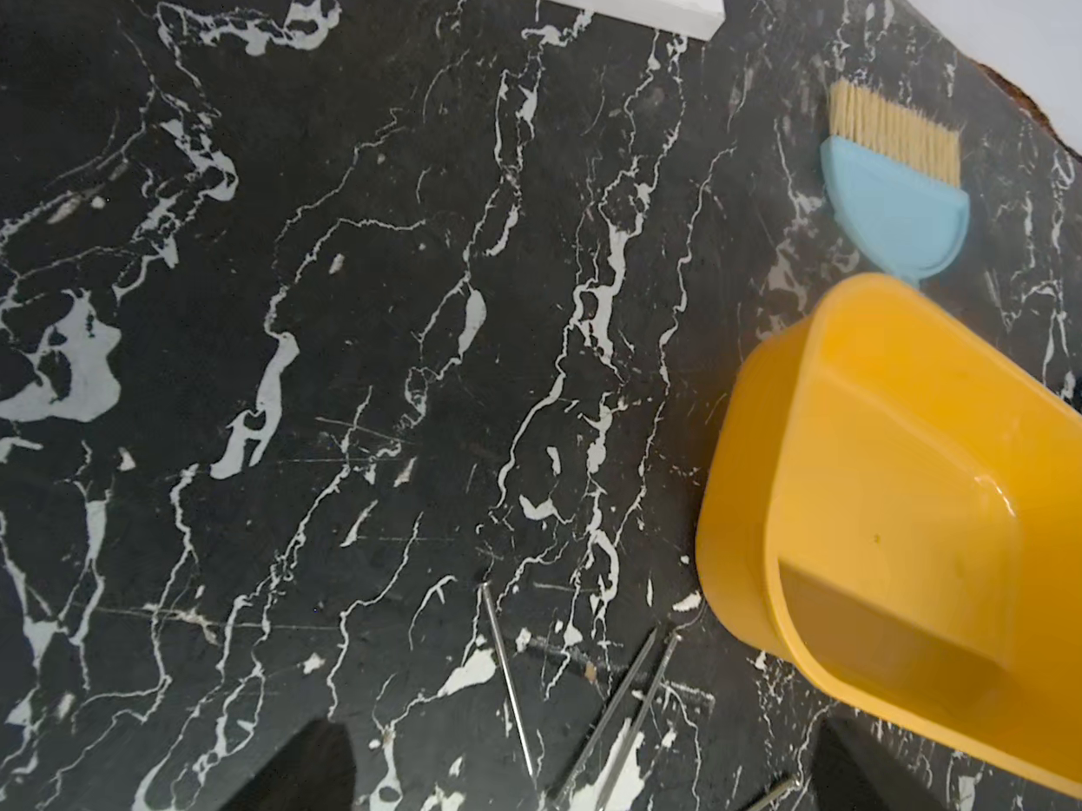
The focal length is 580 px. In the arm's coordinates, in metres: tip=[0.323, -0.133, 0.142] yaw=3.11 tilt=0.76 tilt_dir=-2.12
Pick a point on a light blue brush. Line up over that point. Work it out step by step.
Light blue brush: pixel (887, 155)
Going straight down, the gripper lands at: (435, 628)
Gap right in the picture: about 0.254 m
Gap up in the picture: about 0.239 m
Picture right, in the arm's axes = (cos(yaw), sin(yaw)) = (cos(3.11), sin(3.11)) = (-1.000, 0.032)
Picture up, in the arm's axes = (-sin(yaw), cos(yaw)) = (-0.032, -1.000)
Move = gap right * picture right + gap up * picture up = 0.254 * (-1.000, 0.032) + 0.239 * (-0.032, -1.000) = (-0.262, -0.231) m
Goal = tip + move = (0.323, -0.133) + (-0.262, -0.231) = (0.061, -0.364) m
Distance to move = sqrt((-0.262)^2 + (-0.231)^2) = 0.349 m
Lined up before moving (within 0.02 m)? 0.349 >= 0.02, so no
